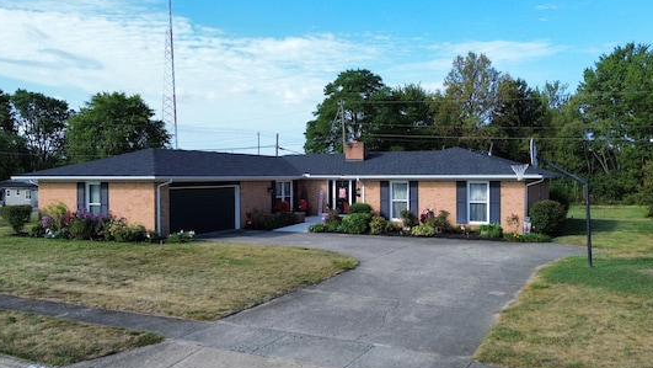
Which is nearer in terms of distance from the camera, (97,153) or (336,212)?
(336,212)

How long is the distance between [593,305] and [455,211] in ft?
38.8

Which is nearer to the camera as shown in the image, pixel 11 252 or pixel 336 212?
pixel 11 252

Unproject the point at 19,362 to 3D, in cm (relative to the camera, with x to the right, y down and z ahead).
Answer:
(-379, 220, 643)

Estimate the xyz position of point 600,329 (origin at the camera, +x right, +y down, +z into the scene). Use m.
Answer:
(3.89, 2.06, 7.48)

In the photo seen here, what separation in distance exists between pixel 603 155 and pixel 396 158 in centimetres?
3672

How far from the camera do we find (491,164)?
67.8 feet

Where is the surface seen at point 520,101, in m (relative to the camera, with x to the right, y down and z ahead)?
(18.90, -8.02, 51.18)

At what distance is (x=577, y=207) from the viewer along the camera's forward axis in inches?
1699

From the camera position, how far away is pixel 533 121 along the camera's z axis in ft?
172

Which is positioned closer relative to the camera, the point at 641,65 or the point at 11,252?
the point at 11,252

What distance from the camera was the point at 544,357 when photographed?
634 cm

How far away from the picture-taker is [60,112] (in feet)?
236

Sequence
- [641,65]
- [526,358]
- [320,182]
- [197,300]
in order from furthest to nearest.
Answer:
[641,65] → [320,182] → [197,300] → [526,358]

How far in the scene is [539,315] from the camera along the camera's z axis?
8.32 meters

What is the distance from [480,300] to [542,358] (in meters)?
3.30

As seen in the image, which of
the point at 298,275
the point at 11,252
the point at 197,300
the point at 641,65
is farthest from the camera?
the point at 641,65

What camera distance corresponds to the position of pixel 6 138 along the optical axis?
2257 inches

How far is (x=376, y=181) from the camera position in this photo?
872 inches

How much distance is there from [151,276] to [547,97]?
59.8 meters

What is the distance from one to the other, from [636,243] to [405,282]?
11.1 m

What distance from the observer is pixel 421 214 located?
21.1m

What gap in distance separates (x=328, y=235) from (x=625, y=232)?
12.4 m
